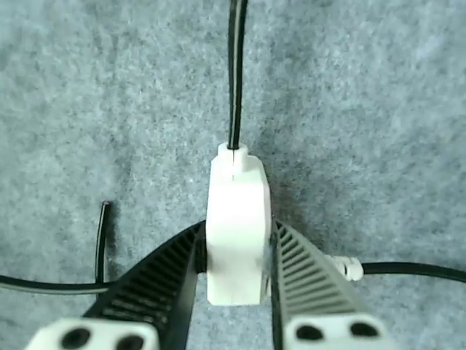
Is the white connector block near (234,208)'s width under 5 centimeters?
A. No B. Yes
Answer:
B
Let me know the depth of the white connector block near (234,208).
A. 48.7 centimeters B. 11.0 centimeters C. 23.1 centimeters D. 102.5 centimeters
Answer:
B
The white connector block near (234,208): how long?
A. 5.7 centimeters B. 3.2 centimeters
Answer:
A
